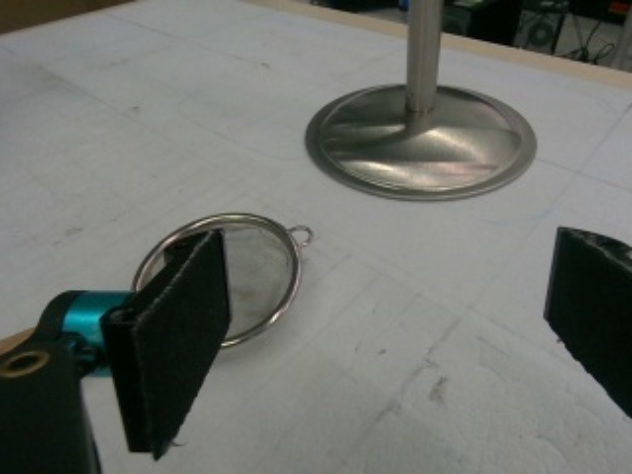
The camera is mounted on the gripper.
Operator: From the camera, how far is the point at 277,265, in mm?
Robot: 203 millimetres
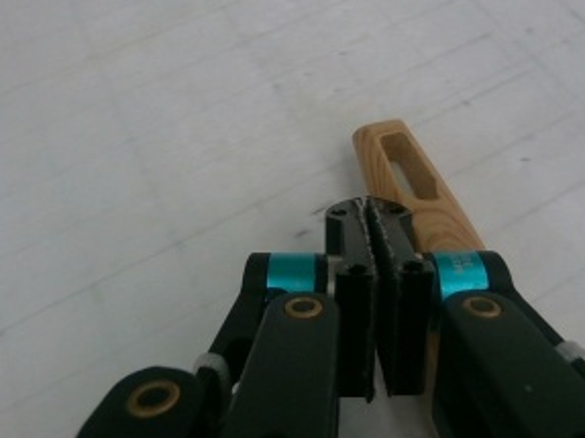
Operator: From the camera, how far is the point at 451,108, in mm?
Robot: 134 millimetres
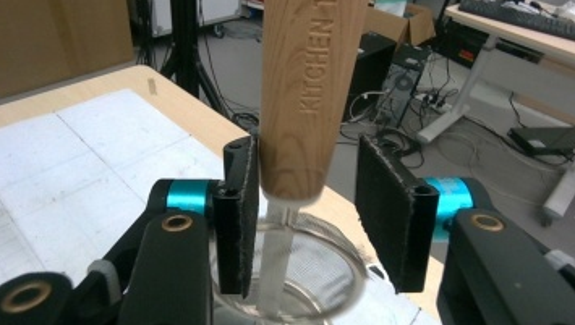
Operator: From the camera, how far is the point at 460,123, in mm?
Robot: 1942 millimetres
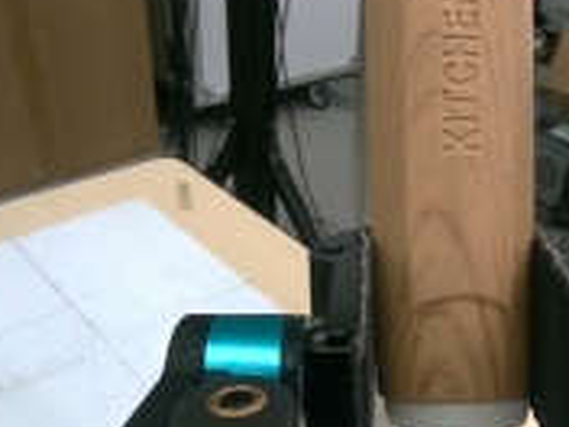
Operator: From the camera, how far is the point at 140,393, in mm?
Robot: 518 millimetres
